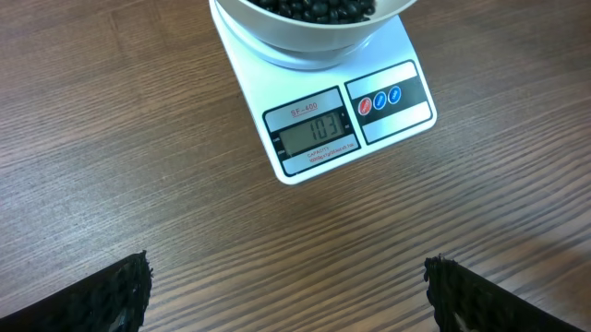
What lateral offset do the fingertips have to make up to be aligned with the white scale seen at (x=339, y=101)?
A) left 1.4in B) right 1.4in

B)

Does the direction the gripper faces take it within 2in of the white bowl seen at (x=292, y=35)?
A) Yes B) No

B)

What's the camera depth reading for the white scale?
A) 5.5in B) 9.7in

B)

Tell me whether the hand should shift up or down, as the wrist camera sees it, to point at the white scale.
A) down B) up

B)

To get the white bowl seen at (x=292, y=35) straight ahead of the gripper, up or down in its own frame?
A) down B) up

B)

